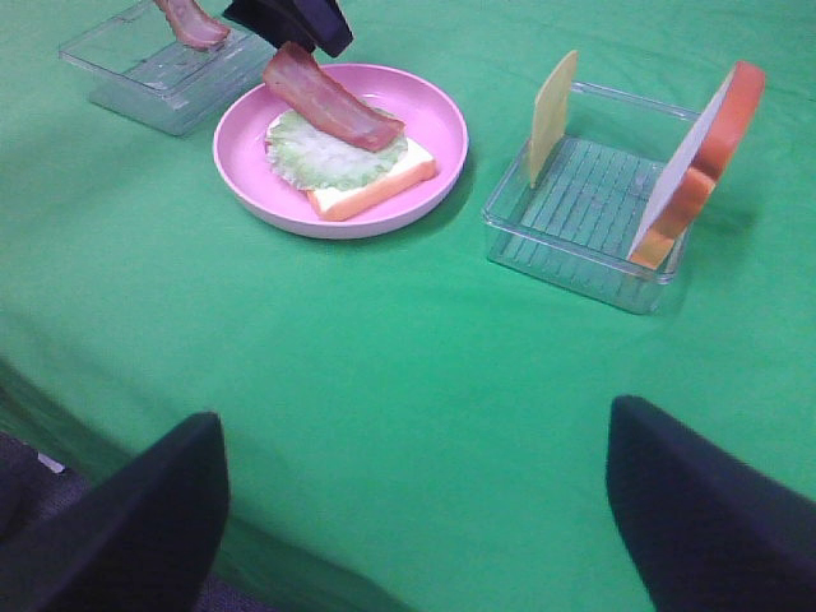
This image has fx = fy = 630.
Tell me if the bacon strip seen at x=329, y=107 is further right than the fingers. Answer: nope
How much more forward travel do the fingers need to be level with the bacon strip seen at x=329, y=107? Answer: 0.436 m
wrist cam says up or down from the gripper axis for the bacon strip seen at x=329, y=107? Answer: up
